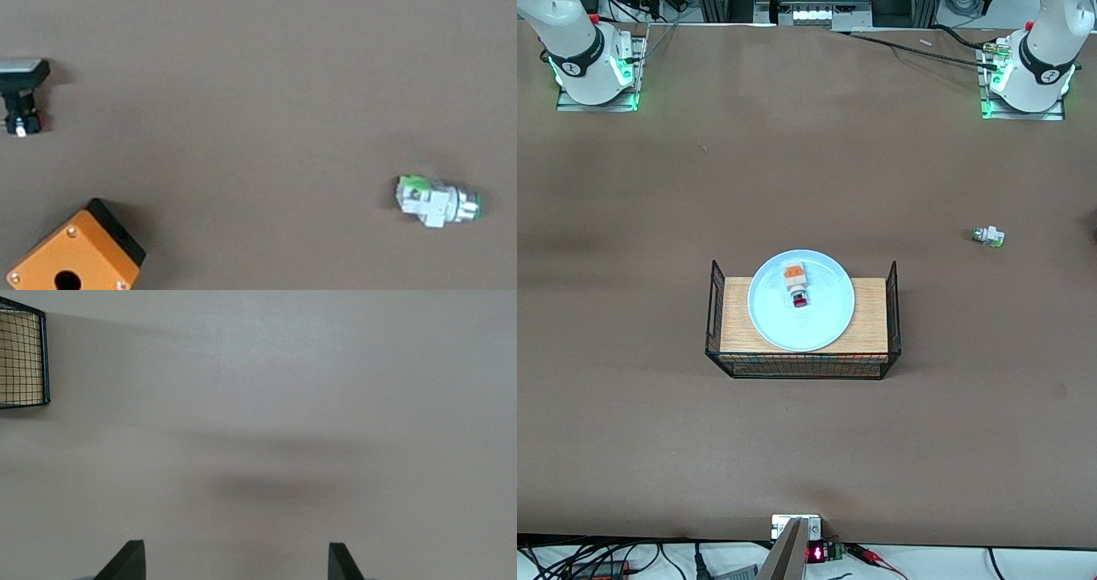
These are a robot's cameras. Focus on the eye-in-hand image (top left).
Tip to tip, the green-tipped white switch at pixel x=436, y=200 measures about 0.070m.
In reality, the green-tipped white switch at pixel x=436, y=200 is 0.037m wide.
